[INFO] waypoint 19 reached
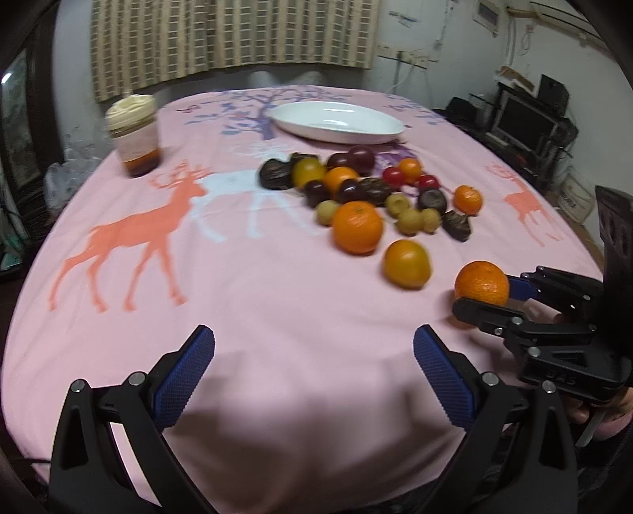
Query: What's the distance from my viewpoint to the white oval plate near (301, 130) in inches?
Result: 13.3
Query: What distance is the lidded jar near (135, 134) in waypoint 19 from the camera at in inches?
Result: 9.4
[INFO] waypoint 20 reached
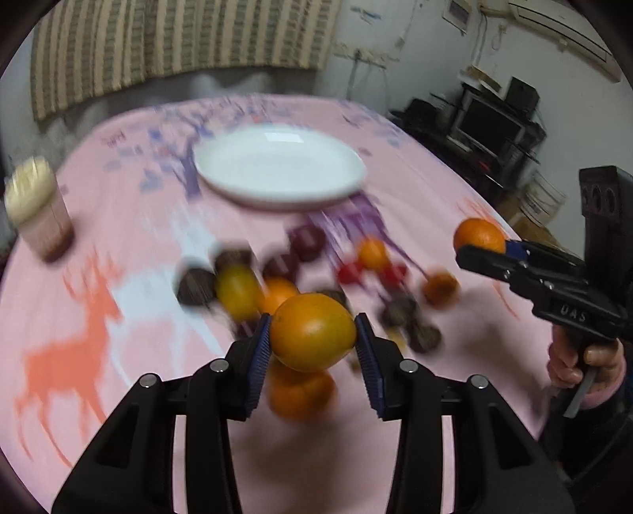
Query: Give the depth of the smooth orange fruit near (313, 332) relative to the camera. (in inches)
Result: 3.8
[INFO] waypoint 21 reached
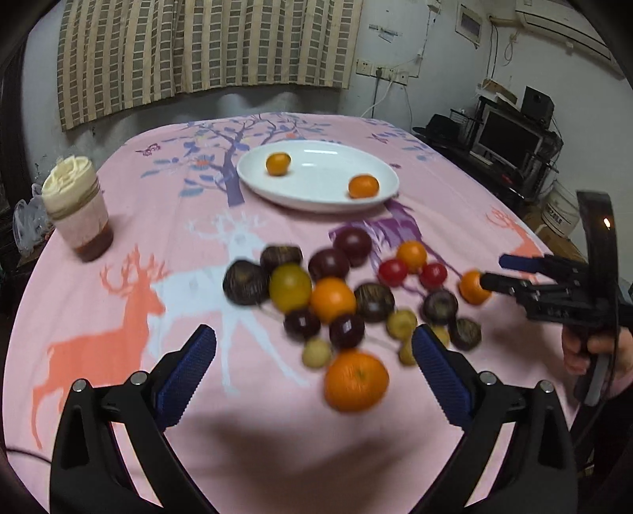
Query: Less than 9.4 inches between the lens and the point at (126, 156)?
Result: no
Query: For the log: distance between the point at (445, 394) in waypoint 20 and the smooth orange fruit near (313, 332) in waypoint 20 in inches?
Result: 2.2
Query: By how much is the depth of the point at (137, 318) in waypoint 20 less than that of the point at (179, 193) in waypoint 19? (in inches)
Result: 3.2
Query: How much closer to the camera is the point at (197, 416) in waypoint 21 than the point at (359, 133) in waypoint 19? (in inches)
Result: 7.3
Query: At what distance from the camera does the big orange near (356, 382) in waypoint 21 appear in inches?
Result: 5.4
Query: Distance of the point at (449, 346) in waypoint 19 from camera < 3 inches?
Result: no
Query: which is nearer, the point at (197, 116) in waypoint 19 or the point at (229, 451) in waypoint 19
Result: point at (229, 451) in waypoint 19
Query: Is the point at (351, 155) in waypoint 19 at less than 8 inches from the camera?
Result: no
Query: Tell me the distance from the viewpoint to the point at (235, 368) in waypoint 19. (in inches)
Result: 5.2
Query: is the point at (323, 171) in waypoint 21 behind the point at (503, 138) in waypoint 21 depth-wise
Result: no
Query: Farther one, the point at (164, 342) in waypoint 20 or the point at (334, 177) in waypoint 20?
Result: point at (334, 177) in waypoint 20
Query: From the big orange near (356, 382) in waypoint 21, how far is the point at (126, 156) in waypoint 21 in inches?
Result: 24.9
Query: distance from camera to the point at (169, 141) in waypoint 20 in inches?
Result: 14.8
